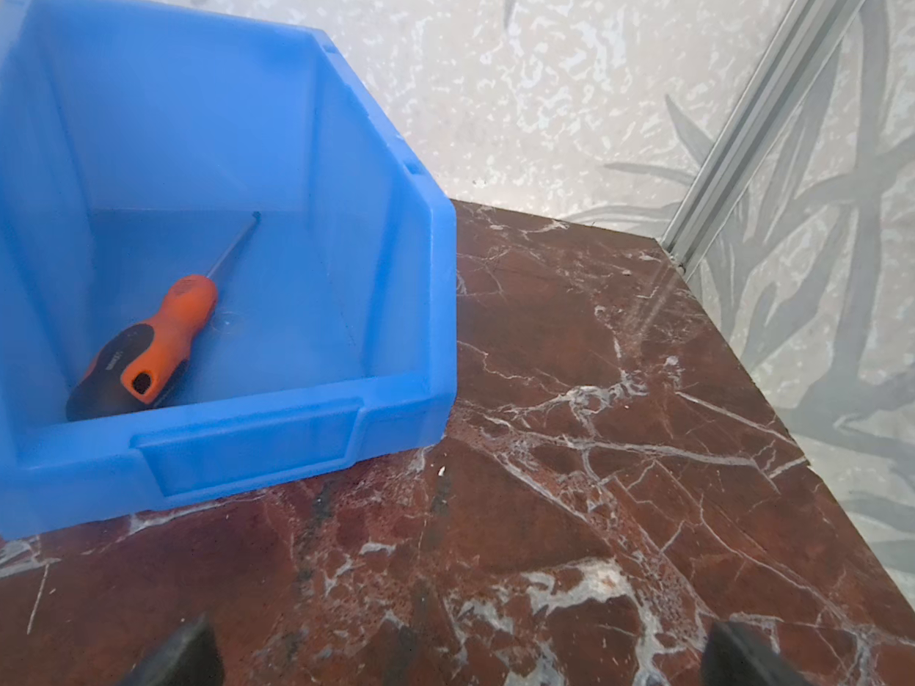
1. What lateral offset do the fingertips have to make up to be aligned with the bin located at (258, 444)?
left: 6.9cm
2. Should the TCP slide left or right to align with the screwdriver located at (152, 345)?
left
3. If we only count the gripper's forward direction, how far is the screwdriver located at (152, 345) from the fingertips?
around 12.8cm
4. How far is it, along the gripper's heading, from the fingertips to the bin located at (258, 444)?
around 8.5cm
